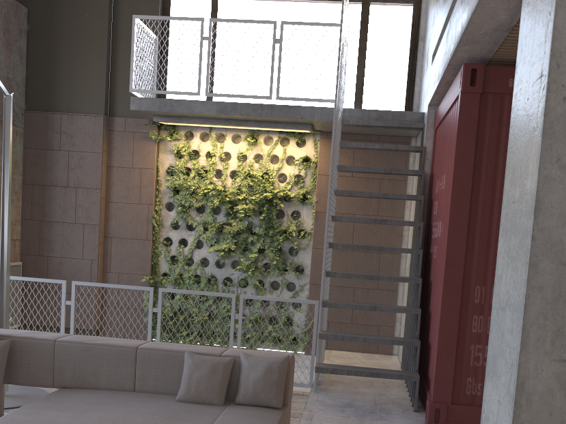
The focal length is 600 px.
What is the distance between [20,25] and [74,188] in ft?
7.50

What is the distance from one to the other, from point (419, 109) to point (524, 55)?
18.9 ft

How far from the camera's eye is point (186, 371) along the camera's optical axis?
4125mm

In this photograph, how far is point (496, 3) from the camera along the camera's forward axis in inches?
156

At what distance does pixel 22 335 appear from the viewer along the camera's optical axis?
445 cm

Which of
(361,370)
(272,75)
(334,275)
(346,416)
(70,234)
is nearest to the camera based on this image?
(346,416)

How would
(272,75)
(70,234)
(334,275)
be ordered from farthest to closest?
(70,234) > (272,75) > (334,275)

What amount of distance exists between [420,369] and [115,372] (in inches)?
133

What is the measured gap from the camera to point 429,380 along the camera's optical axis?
17.9 ft

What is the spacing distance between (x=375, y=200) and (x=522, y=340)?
240 inches

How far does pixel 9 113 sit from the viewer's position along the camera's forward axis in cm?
550

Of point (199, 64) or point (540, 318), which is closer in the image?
point (540, 318)

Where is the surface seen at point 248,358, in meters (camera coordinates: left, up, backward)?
(0.24, -1.03, -4.14)

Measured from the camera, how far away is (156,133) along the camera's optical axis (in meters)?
8.58

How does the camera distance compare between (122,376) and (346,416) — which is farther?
(346,416)

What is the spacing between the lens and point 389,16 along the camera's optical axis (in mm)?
8471

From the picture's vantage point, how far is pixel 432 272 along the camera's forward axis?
6.04 meters

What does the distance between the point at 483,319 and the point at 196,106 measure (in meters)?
4.47

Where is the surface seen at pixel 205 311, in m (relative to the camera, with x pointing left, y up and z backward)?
(1.11, -1.44, -8.54)

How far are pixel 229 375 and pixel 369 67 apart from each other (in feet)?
18.3

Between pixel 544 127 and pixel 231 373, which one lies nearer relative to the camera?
pixel 544 127

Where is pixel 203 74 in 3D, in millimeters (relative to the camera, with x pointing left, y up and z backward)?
(1115, 1911, -8781)

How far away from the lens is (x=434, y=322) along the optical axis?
5.50 meters
